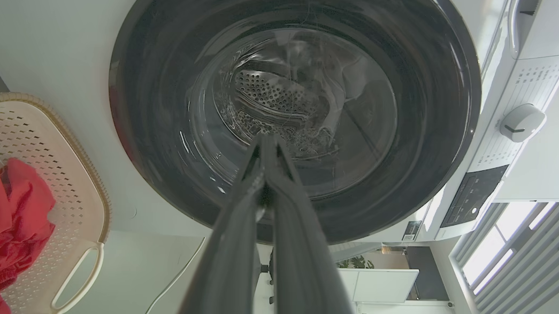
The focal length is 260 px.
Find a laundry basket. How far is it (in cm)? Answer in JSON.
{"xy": [25, 130], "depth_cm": 36.1}
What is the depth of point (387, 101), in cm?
33.4
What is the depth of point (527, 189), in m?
0.46
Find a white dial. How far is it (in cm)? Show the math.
Location: (522, 122)
Edge pixels: (508, 137), (537, 108)
Size in pixels = sqrt((537 - 508)^2 + (137 - 108)^2) = 41 px
Physical size ≈ 5.3 cm
Distance from the camera = focal length * physical size / size in pixels = 260 * 5.3 / 41 = 33.6 cm
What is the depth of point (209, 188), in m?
0.45
